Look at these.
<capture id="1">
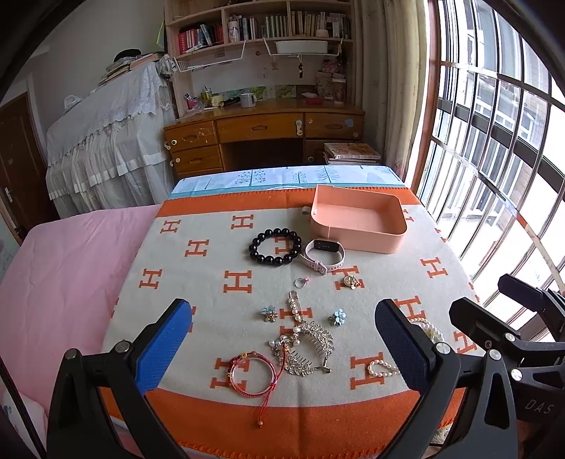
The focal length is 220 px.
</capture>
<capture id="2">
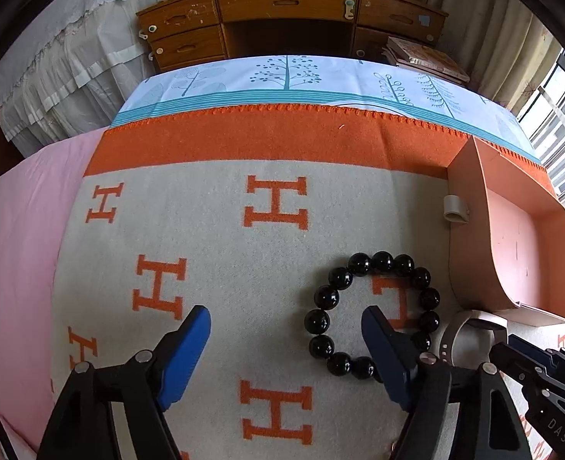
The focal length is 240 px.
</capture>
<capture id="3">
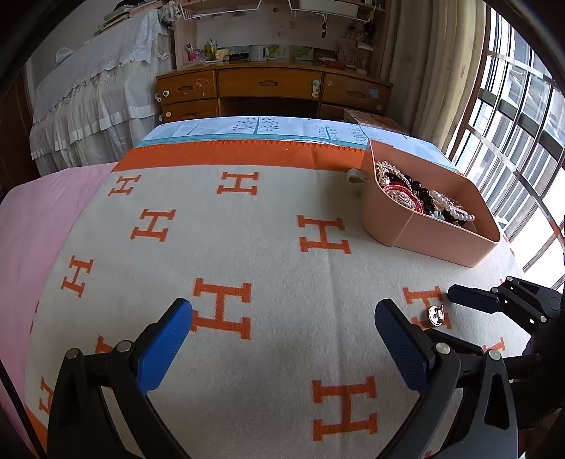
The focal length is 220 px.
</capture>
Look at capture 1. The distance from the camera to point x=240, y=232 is 42.0 centimetres.
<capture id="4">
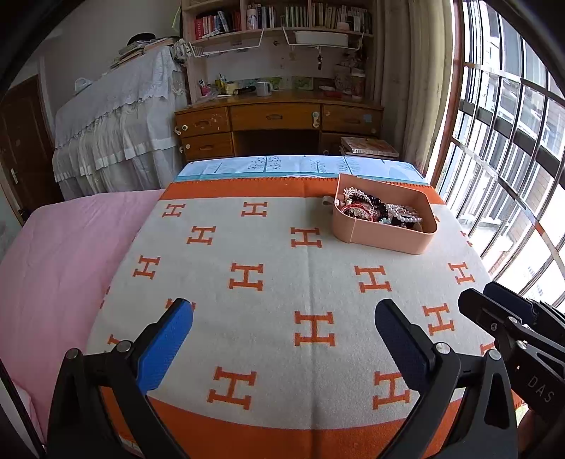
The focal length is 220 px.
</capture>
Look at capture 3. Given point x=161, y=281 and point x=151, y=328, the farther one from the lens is point x=161, y=281.
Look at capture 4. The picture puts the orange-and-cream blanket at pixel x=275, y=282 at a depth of 28.1 centimetres.
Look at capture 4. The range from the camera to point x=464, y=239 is 31.4 centimetres.
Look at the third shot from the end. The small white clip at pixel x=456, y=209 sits 13.0 centimetres from the camera.
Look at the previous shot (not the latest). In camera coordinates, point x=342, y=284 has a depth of 16.6 centimetres.
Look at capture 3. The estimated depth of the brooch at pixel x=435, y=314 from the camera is 14.3 centimetres.
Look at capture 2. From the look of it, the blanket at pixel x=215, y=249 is 15.9 centimetres from the camera.
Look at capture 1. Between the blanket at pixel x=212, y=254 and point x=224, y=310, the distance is 11.9 centimetres.
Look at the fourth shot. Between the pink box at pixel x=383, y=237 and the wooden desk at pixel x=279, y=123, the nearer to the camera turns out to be the pink box.
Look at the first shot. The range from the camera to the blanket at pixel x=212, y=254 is 38.2 centimetres.
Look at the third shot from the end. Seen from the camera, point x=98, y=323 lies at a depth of 13.9 centimetres.
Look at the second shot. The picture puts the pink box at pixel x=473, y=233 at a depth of 12.1 centimetres.
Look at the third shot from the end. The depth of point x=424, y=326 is 12.5 centimetres.
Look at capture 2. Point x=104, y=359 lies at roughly 12.7 centimetres from the camera.
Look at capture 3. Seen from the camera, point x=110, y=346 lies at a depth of 11.7 centimetres.
